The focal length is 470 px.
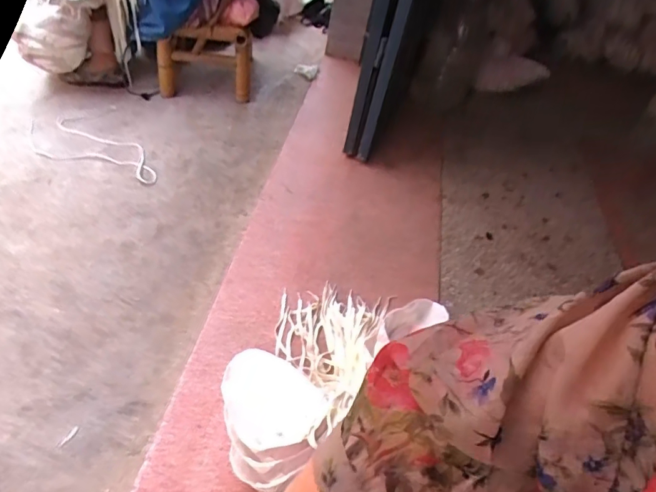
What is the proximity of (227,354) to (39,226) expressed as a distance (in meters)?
0.60

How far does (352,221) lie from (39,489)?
0.91 metres

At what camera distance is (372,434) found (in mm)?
286

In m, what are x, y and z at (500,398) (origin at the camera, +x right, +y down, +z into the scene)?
(0.091, 0.080, 0.248)

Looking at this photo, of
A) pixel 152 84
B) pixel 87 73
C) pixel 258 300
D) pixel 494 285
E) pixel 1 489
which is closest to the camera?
pixel 1 489

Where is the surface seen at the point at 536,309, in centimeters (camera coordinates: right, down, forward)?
(13.2, 4.0, 30.0)

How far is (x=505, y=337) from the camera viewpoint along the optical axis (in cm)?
27.9

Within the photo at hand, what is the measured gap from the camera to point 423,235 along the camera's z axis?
1324 millimetres

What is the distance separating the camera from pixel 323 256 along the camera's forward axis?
3.986ft

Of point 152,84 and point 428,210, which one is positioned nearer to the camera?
point 428,210

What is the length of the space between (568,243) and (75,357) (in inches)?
53.07

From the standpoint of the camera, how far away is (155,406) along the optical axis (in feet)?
2.94

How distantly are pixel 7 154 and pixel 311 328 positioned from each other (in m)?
1.04

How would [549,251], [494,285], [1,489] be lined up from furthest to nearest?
1. [549,251]
2. [494,285]
3. [1,489]

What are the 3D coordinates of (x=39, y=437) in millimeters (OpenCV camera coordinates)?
(-505, 337, 830)

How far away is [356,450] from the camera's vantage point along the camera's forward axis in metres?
0.29

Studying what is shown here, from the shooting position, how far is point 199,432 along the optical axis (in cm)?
86.1

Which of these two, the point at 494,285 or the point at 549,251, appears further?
the point at 549,251

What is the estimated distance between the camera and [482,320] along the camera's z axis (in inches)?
12.10

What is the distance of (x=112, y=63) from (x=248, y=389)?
126.7 cm

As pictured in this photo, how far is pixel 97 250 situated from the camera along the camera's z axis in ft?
3.74

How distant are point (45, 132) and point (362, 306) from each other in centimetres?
112.7

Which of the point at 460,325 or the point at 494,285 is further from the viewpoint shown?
the point at 494,285
